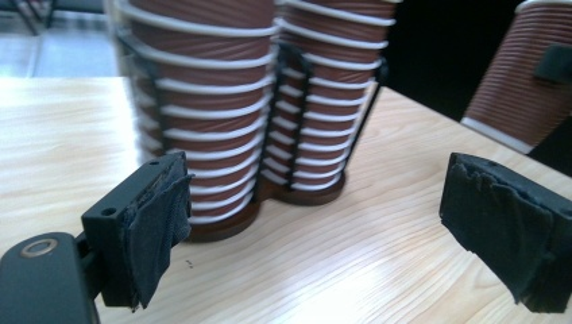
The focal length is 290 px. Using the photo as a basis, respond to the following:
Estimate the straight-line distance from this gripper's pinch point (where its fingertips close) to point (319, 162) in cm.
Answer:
13.9

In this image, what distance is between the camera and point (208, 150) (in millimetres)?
176

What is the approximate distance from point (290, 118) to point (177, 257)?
13.1cm

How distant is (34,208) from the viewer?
0.209 metres

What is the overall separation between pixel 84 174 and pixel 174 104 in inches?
5.90

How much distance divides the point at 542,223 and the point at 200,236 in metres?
0.188

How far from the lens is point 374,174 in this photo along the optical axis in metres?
0.333

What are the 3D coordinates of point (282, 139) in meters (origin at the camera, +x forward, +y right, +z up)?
(0.247, -0.003, 0.019)

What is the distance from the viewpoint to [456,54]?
3.767ft

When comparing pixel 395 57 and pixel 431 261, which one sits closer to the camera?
pixel 431 261

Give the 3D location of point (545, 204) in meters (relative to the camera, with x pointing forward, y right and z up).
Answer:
(0.066, 0.059, -0.010)

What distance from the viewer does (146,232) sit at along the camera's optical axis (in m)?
0.073

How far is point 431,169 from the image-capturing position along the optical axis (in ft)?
1.221

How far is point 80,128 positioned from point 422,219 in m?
0.358

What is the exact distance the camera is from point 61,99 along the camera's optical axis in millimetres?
346

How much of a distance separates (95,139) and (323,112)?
0.756 ft

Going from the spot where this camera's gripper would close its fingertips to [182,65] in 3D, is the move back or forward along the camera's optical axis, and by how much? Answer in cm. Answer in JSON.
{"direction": "forward", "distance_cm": 3.2}

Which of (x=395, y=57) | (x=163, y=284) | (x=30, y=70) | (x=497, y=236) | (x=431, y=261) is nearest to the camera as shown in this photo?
(x=497, y=236)

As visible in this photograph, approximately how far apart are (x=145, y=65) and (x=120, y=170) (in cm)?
15.1

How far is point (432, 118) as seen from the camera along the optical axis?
54.7 cm

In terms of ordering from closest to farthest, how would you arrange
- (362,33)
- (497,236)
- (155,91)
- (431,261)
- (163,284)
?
(497,236) < (155,91) < (163,284) < (362,33) < (431,261)

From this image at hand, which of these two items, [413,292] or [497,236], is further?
[413,292]

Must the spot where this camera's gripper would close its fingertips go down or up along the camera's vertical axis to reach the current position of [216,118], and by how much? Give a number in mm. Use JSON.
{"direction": "up", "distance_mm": 32}

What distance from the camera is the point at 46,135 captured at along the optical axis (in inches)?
11.14

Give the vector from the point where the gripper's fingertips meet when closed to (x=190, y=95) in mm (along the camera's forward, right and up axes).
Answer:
(40, -60, 43)

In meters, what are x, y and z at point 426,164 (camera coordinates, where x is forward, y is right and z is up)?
(0.382, 0.184, -0.002)
